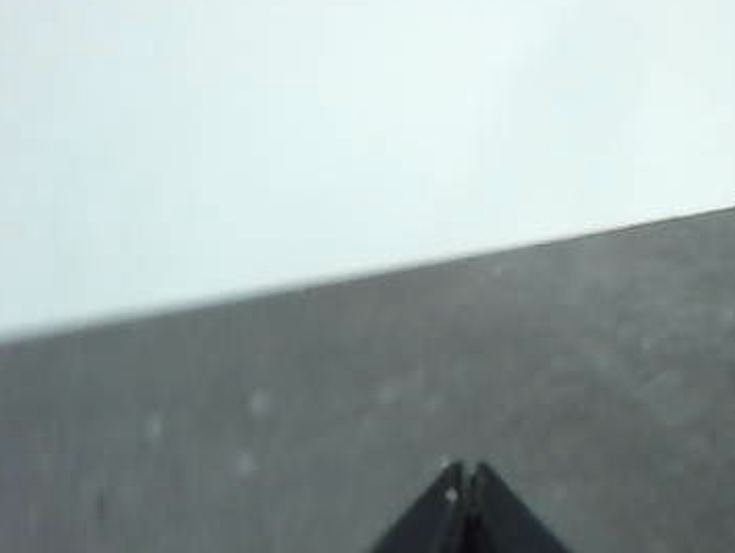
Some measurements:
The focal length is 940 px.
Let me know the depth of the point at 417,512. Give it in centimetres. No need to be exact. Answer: About 11 centimetres
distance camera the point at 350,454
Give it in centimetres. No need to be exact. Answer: About 54 centimetres
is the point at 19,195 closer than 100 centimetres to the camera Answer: Yes
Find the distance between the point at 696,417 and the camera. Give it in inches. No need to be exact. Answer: About 21 inches
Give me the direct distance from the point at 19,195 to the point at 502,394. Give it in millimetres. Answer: About 370 millimetres
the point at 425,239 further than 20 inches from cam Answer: Yes
